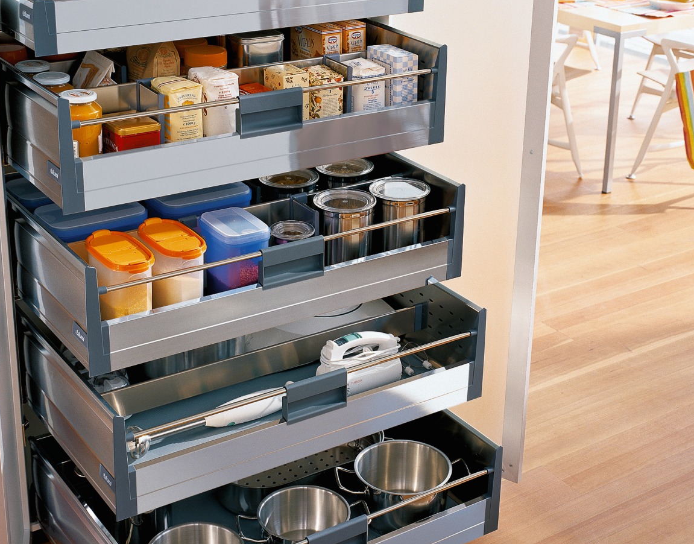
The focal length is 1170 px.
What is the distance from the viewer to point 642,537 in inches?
99.5

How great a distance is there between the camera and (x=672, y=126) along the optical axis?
533 centimetres

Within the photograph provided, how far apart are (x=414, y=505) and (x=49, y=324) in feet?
2.66

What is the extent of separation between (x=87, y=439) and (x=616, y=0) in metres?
3.31

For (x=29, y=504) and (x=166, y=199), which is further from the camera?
(x=29, y=504)

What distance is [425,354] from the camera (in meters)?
2.31

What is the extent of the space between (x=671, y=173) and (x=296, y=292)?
10.4 ft

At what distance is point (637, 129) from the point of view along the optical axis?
5.30m

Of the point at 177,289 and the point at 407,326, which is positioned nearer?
the point at 177,289

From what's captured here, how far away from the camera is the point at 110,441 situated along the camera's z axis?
1890 millimetres

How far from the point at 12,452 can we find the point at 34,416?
0.30 metres

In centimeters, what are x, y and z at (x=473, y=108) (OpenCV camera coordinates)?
(26, -33, 238)

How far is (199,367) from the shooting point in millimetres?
2110

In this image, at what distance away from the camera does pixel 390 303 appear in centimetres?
241

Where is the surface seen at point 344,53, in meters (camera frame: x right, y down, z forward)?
(0.00, -0.39, 2.09)

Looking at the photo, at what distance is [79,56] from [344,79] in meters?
0.45

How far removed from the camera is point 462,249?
2.32 metres

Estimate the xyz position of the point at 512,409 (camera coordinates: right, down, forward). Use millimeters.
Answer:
(363, 300, 2579)

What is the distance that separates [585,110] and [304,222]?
3.59 meters

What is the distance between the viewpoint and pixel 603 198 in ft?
14.8

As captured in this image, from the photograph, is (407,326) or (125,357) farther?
(407,326)
